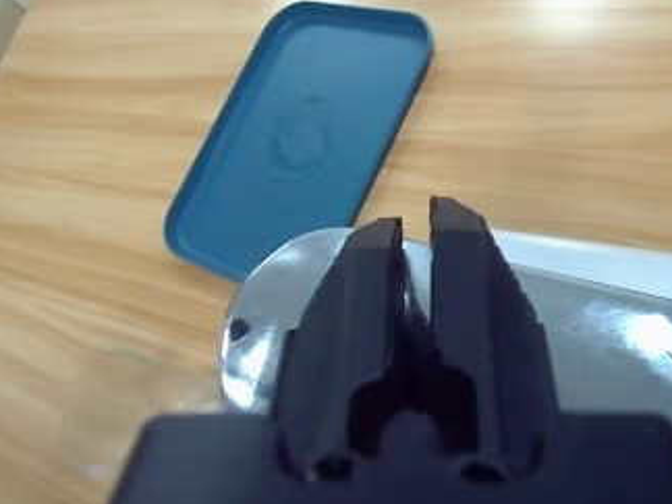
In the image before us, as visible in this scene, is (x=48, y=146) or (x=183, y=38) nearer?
(x=183, y=38)

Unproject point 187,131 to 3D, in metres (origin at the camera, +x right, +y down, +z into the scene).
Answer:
(-0.122, -0.100, 0.537)

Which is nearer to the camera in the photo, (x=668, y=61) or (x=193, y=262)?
(x=668, y=61)

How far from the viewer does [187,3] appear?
0.598 metres

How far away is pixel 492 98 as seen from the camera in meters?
0.397

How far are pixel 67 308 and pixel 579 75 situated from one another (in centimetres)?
43.4

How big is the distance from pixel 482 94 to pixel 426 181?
0.226 feet

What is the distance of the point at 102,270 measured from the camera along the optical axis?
530 millimetres

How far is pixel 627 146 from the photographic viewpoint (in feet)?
1.117

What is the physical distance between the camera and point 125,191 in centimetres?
54.8

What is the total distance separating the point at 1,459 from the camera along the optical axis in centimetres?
51.2

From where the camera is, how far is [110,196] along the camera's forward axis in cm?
55.7

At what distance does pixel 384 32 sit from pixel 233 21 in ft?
0.525

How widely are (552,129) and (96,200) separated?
39.2 centimetres

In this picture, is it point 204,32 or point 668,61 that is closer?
point 668,61

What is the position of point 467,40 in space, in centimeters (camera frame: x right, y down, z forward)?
(9.1, -14.6, 42.3)

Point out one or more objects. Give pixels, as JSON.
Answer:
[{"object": "shiny chrome lever", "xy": [644, 353]}]

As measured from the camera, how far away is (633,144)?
0.339m
